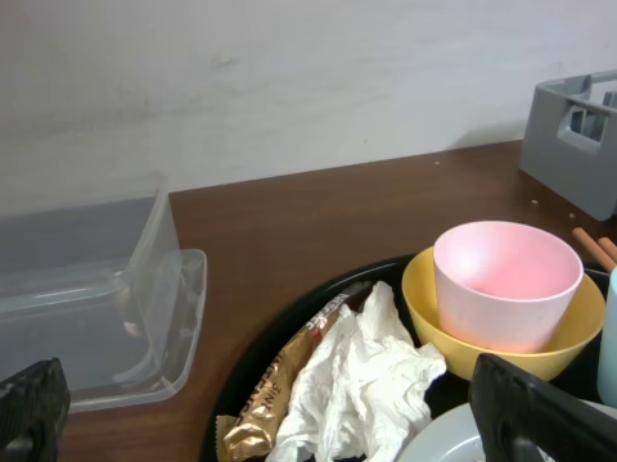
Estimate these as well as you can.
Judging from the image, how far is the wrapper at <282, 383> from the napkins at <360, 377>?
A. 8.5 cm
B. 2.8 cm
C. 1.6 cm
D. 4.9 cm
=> D
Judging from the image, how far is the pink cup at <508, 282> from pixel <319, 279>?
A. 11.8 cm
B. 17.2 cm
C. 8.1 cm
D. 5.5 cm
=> B
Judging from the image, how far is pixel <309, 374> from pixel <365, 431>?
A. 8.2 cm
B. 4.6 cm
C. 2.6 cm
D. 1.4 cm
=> B
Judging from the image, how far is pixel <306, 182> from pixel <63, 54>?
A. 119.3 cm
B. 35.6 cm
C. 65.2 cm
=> B
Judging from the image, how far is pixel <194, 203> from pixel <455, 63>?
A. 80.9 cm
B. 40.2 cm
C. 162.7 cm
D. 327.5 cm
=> B
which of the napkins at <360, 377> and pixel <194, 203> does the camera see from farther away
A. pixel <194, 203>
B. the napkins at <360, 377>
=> A
